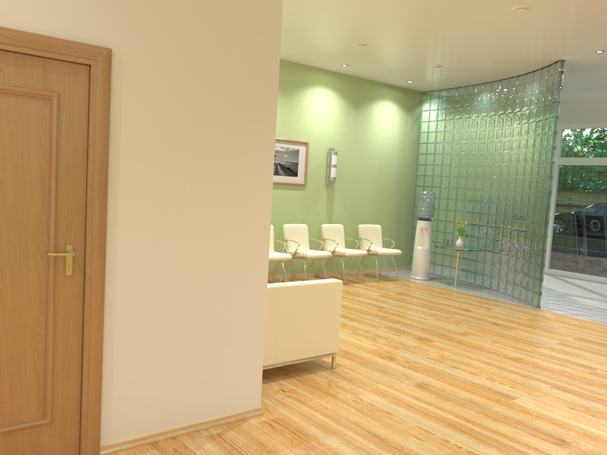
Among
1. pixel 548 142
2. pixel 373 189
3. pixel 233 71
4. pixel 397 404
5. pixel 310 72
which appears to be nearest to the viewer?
pixel 233 71

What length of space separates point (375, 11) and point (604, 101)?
21.4ft

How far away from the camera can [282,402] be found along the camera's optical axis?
3.81m

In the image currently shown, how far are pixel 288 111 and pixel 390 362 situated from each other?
4822mm

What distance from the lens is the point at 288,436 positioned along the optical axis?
3310 millimetres

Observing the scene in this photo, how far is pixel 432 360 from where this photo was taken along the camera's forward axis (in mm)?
4961

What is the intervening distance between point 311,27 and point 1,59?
4.61 m

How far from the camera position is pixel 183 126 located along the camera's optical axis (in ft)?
10.1

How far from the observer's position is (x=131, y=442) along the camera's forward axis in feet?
10.0

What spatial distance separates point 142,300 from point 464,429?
2181 mm

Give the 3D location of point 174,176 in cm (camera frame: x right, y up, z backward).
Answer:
(-71, 28, -308)

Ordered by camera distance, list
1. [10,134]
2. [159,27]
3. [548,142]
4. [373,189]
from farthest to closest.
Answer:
[373,189] → [548,142] → [159,27] → [10,134]

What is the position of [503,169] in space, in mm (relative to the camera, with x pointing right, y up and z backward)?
(3154, 918, -8731)

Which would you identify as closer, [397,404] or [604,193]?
[397,404]

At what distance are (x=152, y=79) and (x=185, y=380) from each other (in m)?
1.70

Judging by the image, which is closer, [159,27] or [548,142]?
[159,27]

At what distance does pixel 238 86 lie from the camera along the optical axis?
327 centimetres

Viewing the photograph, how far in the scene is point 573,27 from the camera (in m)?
5.92

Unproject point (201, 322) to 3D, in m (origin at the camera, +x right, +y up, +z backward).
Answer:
(-0.60, -0.56, -3.27)

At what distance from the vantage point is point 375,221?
32.6 ft

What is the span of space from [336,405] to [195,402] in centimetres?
104

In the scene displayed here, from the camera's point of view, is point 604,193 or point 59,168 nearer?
point 59,168

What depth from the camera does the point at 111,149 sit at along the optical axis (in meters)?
2.85
